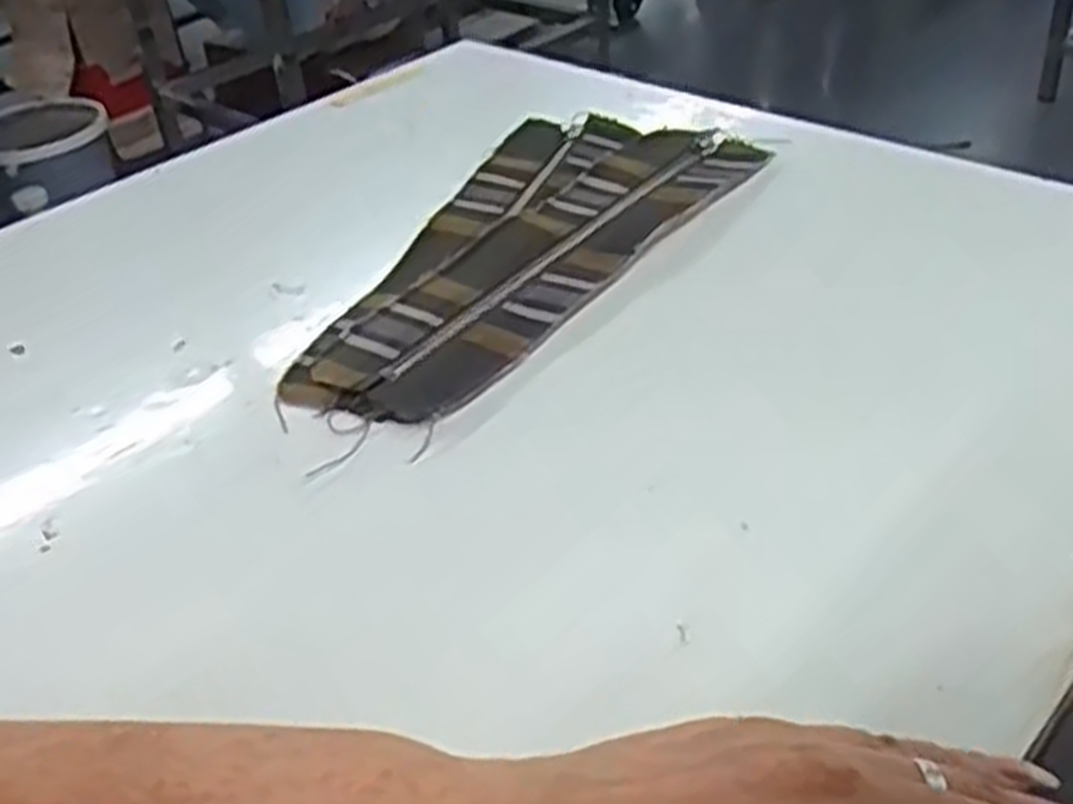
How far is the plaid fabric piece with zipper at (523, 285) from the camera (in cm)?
49.7
